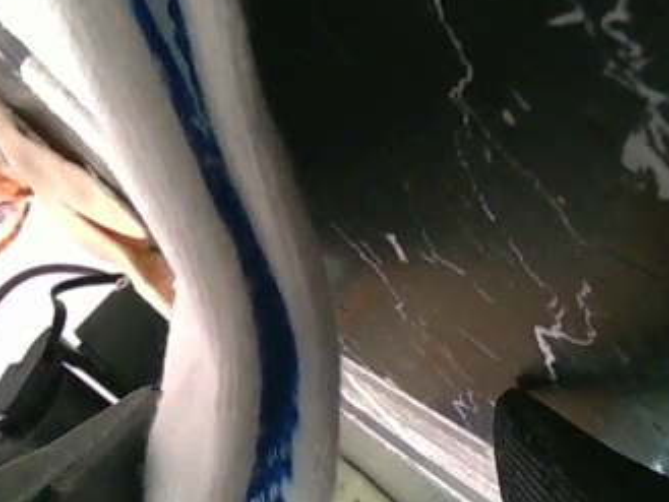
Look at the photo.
- checking depth order, point (428, 255) or point (531, 57) nearer the camera?
= point (531, 57)
- Depth estimate for point (482, 3), please. Answer in centimetres. Leave out the unit.
= 6.3
- Would you say point (37, 251) sits under 30 cm away from the camera? Return a boolean.
= False
- Distance of point (281, 458) from the lens (centimetres)? Leave out the unit.
= 11.5
